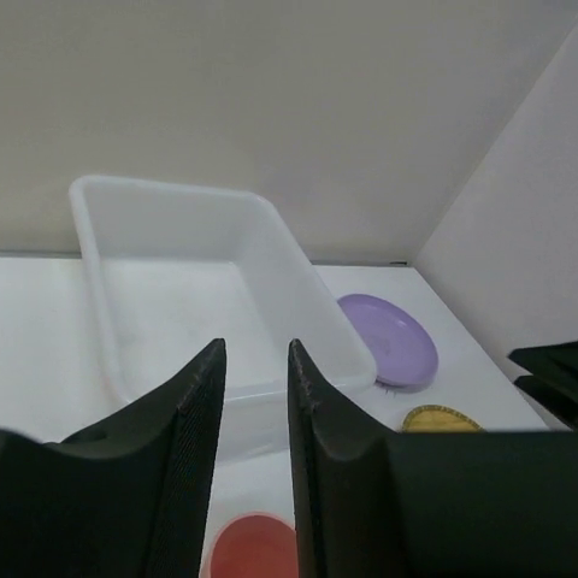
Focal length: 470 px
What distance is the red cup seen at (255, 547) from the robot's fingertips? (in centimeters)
Close to 31.0 centimeters.

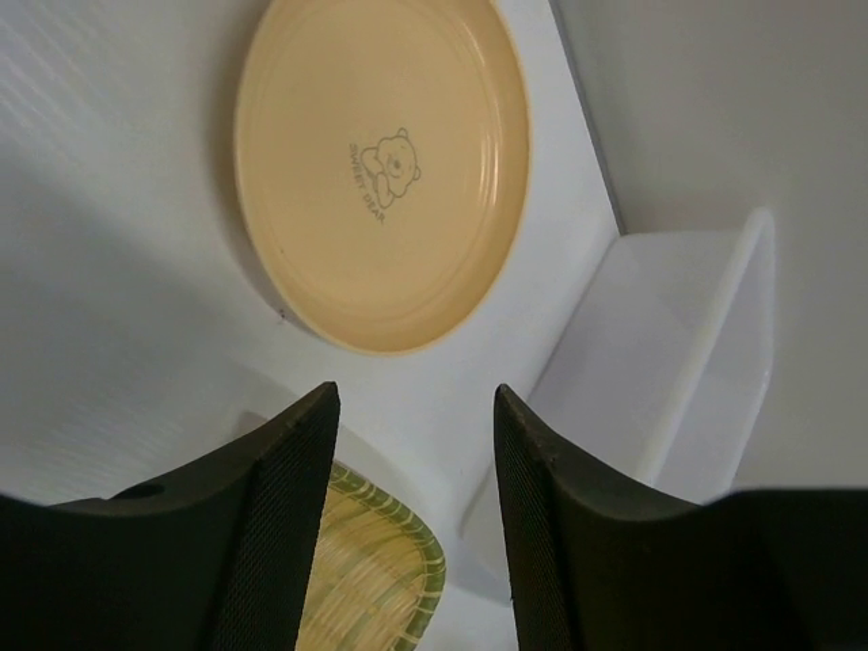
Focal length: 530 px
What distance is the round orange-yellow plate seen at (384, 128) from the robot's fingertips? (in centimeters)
Close to 18.0 centimeters.

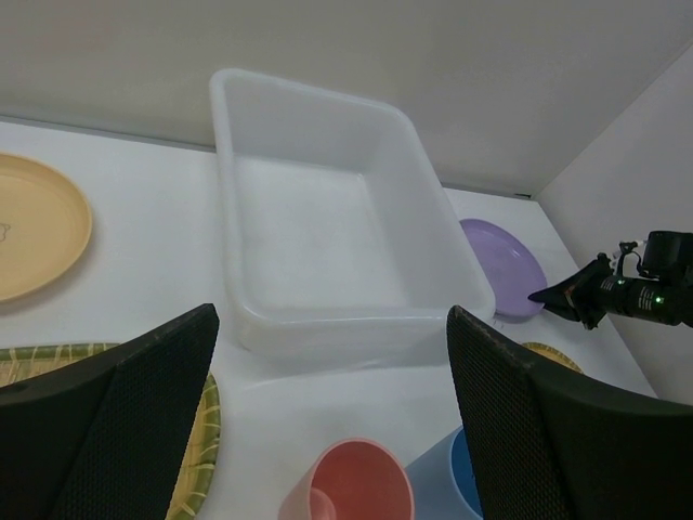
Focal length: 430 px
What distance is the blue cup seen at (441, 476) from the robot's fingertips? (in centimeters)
Close to 28.4 centimeters.

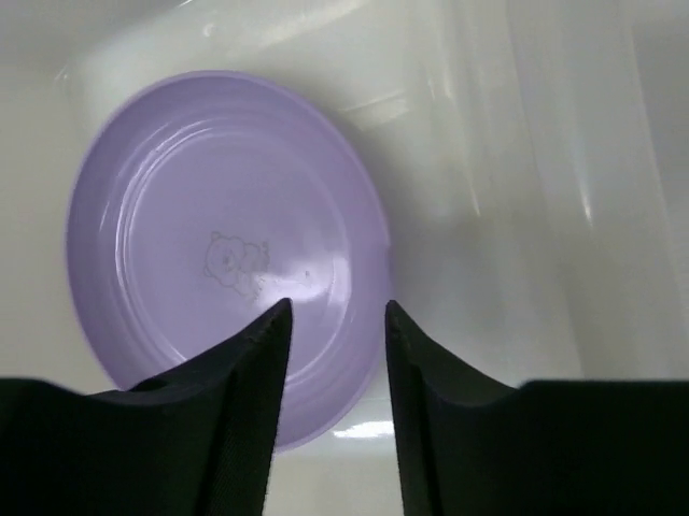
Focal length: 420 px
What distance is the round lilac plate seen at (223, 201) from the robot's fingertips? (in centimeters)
Close to 12.6 centimeters.

